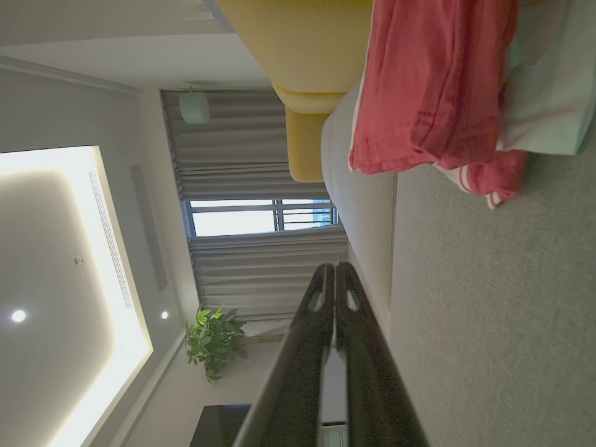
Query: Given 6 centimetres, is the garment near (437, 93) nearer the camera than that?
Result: no
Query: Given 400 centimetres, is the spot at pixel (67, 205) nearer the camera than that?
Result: yes
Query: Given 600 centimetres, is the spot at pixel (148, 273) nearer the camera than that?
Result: yes
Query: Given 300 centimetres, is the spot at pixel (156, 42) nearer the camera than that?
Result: yes
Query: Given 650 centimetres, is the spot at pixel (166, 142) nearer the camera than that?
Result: yes
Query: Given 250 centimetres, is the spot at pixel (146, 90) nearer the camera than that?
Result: no
